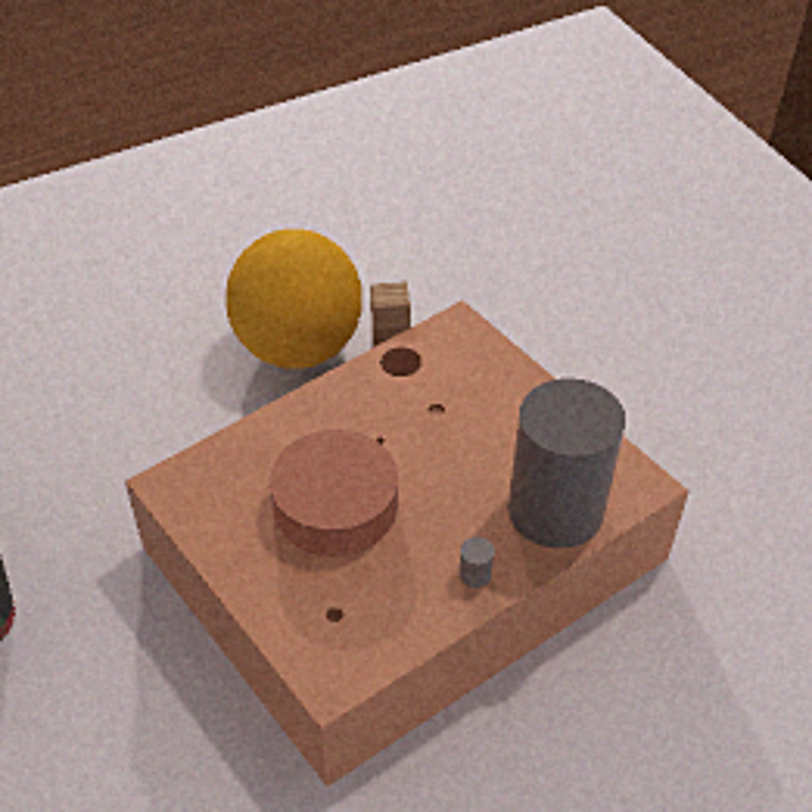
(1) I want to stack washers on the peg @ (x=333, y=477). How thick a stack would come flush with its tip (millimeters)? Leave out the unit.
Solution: 17
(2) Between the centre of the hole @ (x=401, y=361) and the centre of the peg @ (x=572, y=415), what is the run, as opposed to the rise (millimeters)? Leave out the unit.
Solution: 103
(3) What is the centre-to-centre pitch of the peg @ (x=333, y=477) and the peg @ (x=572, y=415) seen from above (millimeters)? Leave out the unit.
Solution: 88
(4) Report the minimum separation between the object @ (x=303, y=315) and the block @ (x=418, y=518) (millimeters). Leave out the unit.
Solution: 28
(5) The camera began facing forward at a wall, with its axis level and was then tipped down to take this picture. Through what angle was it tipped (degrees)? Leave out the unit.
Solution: 47
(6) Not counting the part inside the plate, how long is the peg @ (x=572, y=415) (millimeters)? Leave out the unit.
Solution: 55
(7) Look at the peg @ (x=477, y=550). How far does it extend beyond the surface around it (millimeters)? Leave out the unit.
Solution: 15
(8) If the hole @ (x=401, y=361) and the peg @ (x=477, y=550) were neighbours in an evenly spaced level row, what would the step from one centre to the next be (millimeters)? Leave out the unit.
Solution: 118
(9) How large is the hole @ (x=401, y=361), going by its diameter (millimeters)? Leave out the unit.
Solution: 19
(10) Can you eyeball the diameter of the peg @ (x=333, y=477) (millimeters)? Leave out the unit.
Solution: 51
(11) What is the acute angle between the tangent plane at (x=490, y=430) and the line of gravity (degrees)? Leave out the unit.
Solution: 90
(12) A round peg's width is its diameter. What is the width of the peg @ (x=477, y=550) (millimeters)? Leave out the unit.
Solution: 12
